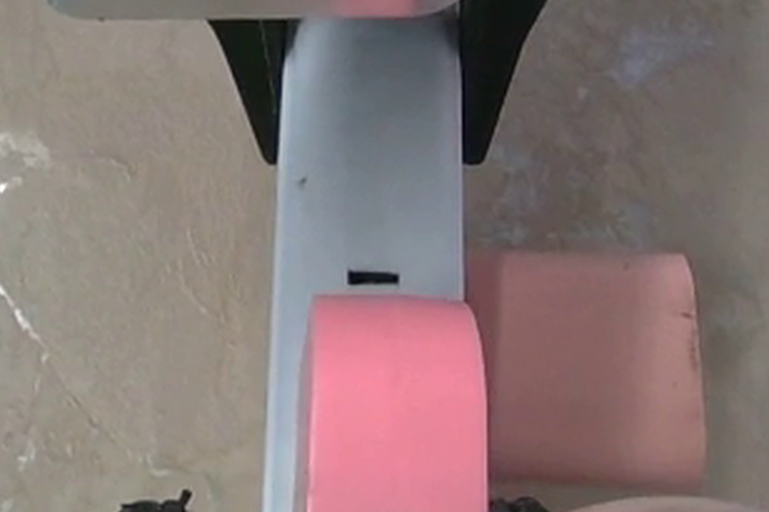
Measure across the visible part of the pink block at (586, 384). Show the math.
Real span ≈ 4.0 cm
Edge pixels: (586, 253), (586, 483)
Apparent span = 483 − 253 = 230 px
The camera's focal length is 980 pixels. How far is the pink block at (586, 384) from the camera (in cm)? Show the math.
Distance = focal length × real span ÷ apparent span = 980 × 4.0 ÷ 230 = 17.0 cm
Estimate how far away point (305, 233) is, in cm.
15.2
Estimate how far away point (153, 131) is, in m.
0.250
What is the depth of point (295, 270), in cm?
15.0
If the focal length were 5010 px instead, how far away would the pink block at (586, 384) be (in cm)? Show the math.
Distance = focal length × real span ÷ apparent span = 5010 × 4.0 ÷ 230 = 87.1 cm
